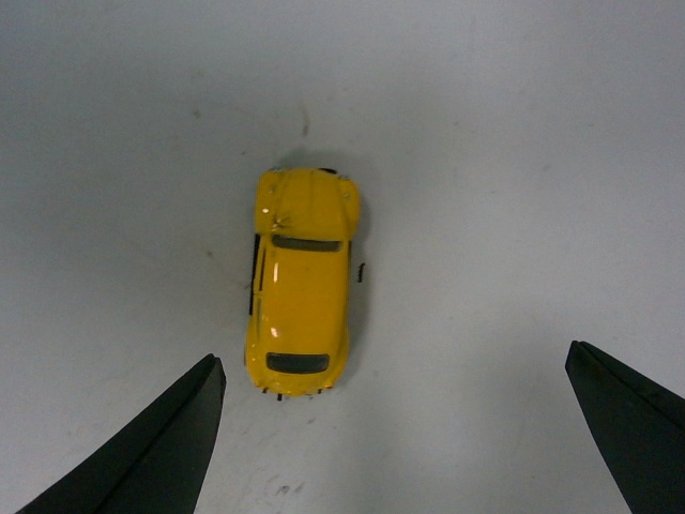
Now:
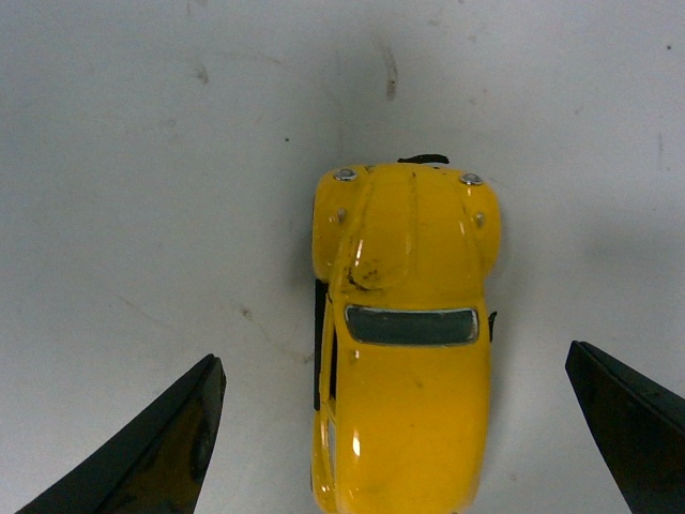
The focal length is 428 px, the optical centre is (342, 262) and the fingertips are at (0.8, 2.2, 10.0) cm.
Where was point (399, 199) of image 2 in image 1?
[304, 182]
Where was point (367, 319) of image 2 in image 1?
[283, 240]
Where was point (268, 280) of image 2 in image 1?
[225, 234]
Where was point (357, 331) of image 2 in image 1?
[275, 245]
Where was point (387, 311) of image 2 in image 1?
[294, 237]
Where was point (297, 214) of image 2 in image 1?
[246, 196]
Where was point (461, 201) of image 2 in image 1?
[337, 186]
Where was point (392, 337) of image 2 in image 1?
[295, 247]
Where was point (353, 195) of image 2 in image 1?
[279, 180]
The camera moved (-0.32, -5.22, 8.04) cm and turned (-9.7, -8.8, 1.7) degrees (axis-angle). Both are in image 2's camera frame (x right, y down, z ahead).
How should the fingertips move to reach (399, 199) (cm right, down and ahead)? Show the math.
Same point in image 1: (304, 182)
Lens distortion: small
Corrected for the turn = (304, 182) rotated by (9.7, 8.8, -1.7) degrees = (366, 104)
Disparity in y = 104 − 199 = -95 px
Pixels from centre = 104 − 262 = -158 px
Depth = (focal length × move down − pixels from centre × move ahead) ÷ disparity = (428 × (-5.22) − (-158) × 8.04) ÷ (-95) = (-2234.16 − (-1270.32)) ÷ (-95) = -963.84 ÷ (-95) = 10.1 cm
Right of the camera = (x − centre x) × depth ÷ focal length = (399 − 342) × 10.1 ÷ 428 = 1.3 cm
Down from the camera = (y − centre y) × depth ÷ focal length = (199 − 262) × 10.1 ÷ 428 = -1.5 cm
Offset = (right, down, depth) − fingertips = (1.3, -1.5, 10.1) − (0.8, 2.2, 10.0) = (0.5, -3.7, 0.1) cm
Would closing now pinch that exact spot? no
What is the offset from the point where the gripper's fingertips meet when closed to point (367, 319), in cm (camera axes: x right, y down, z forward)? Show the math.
Same point in image 1: (283, 240)
Lens distortion: small
Corrected for the turn = (283, 240) rotated by (9.7, 8.8, -1.7) degrees = (347, 167)
Disparity in y = 167 − 319 = -152 px
Pixels from centre = 167 − 262 = -95 px
Depth = (focal length × move down − pixels from centre × move ahead) ÷ disparity = (428 × (-5.22) − (-95) × 8.04) ÷ (-152) = (-2234.16 − (-763.8)) ÷ (-152) = -1470.36 ÷ (-152) = 9.7 cm
Right of the camera = (x − centre x) × depth ÷ focal length = (367 − 342) × 9.7 ÷ 428 = 0.6 cm
Down from the camera = (y − centre y) × depth ÷ focal length = (319 − 262) × 9.7 ÷ 428 = 1.3 cm
Offset = (right, down, depth) − fingertips = (0.6, 1.3, 9.7) − (0.8, 2.2, 10.0) = (-0.2, -0.9, -0.3) cm
Would closing now pinch that exact spot? maybe
